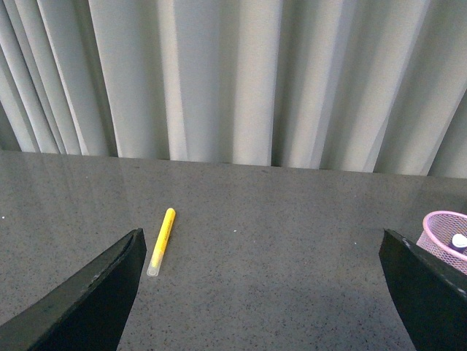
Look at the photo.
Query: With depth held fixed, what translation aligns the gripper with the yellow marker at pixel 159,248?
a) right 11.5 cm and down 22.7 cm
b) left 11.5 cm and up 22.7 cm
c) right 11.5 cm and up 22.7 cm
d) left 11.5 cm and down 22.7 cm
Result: d
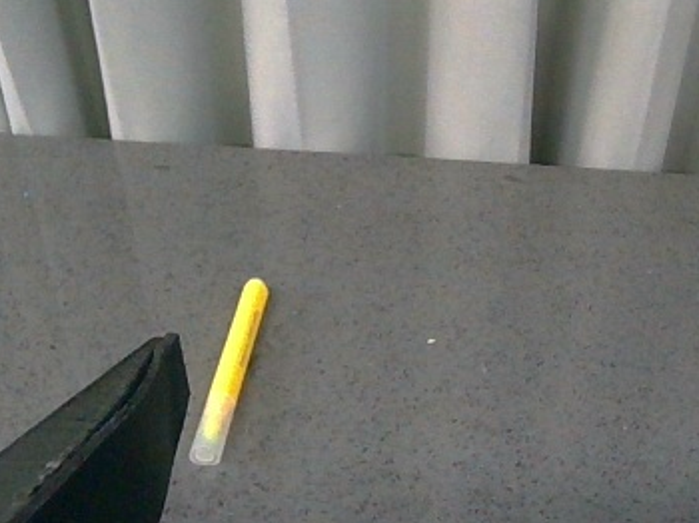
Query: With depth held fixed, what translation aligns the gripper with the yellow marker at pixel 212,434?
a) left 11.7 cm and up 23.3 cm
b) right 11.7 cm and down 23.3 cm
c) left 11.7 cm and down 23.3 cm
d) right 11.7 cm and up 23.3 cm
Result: c
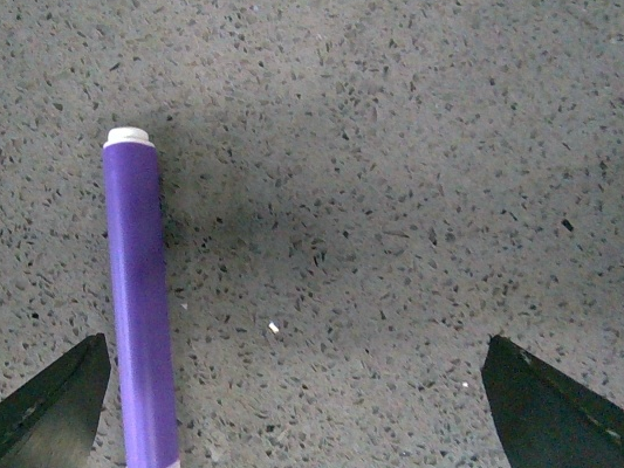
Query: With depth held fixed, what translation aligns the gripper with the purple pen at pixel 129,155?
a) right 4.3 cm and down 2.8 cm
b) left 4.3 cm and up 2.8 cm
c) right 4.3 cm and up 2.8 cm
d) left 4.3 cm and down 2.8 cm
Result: b
